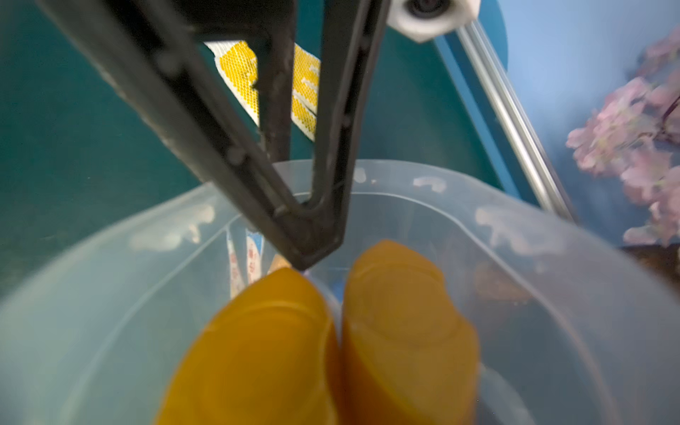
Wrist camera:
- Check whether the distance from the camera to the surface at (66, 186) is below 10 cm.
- Nope.
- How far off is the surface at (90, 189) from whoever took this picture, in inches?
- Somewhere near 8.6 in.
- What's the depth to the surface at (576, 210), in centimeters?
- It's roughly 42.3 cm from the lens.
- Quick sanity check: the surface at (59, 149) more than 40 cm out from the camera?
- Nope.
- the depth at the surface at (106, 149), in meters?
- The surface at (106, 149) sits about 0.233 m away.
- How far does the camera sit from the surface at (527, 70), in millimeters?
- I'd estimate 426 mm.
